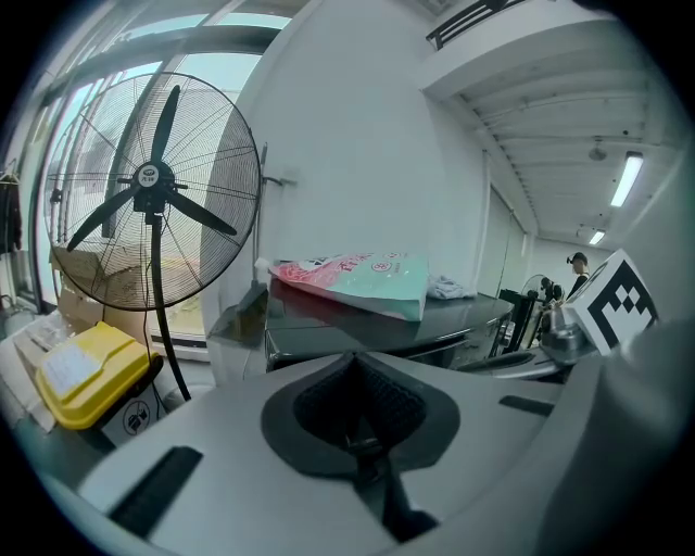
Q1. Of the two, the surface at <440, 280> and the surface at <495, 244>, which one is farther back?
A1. surface at <495, 244>

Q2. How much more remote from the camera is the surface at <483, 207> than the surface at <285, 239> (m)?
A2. 0.743

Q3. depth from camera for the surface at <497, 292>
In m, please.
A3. 2.544

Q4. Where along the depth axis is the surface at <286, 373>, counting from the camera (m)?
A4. 0.073

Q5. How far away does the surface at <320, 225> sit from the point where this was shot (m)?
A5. 0.790

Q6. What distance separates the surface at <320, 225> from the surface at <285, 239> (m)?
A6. 0.189

